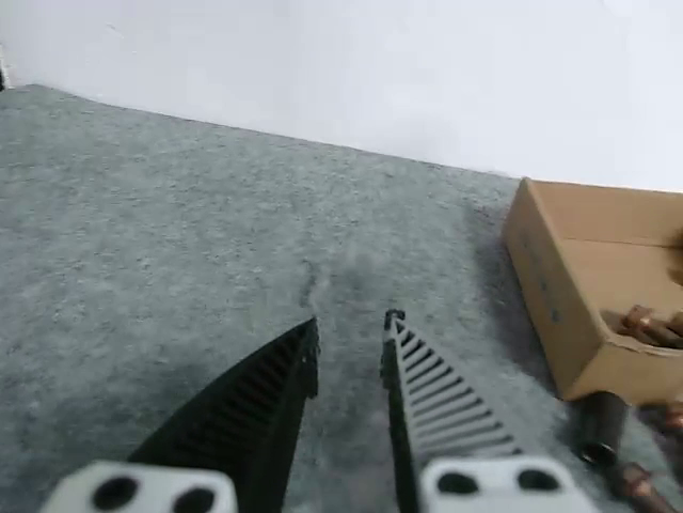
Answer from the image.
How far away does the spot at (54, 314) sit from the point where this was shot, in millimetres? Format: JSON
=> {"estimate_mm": 276}
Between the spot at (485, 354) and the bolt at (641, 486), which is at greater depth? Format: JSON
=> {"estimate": "spot at (485, 354)"}
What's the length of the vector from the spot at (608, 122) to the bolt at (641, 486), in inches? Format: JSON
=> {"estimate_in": 12.0}
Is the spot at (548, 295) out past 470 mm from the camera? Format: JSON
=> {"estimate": false}
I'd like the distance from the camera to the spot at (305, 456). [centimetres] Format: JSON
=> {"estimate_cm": 22.1}
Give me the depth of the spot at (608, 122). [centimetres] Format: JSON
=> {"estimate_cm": 40.7}
